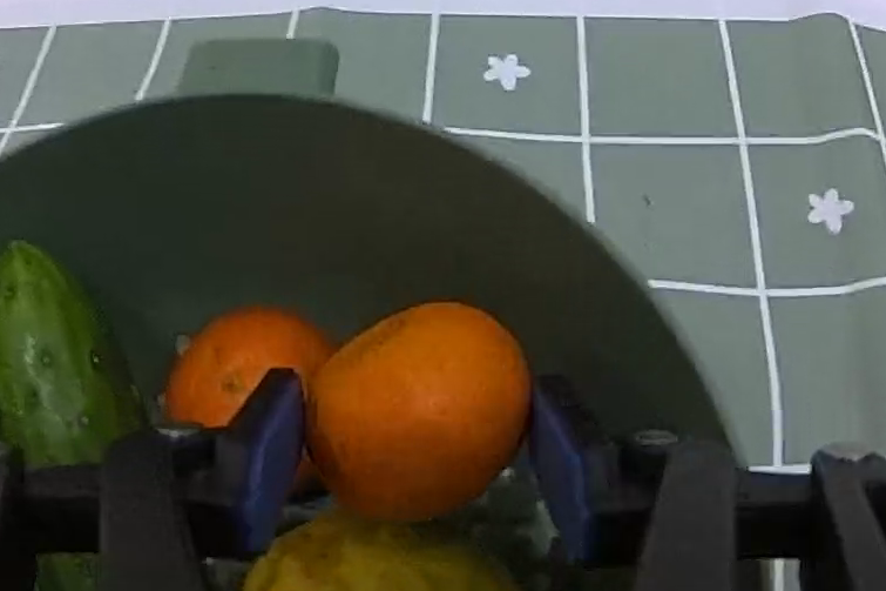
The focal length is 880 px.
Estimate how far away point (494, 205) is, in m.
0.167
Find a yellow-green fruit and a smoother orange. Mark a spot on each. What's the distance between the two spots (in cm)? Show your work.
Yellow-green fruit: at (344, 564), depth ≈ 15.0 cm
Smoother orange: at (421, 404), depth ≈ 13.0 cm
Difference across the image ≈ 3.9 cm
Depth difference = 15.0 - 13.0 = 2.0 cm
Distance = √(difference across the image² + depth difference²) = √(3.9² + 2.0²) = 4.4 cm
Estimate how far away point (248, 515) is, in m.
0.095
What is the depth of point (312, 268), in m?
0.199
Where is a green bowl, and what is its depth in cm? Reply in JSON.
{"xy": [187, 208], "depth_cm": 19.1}
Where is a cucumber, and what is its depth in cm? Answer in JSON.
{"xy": [56, 383], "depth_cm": 16.8}
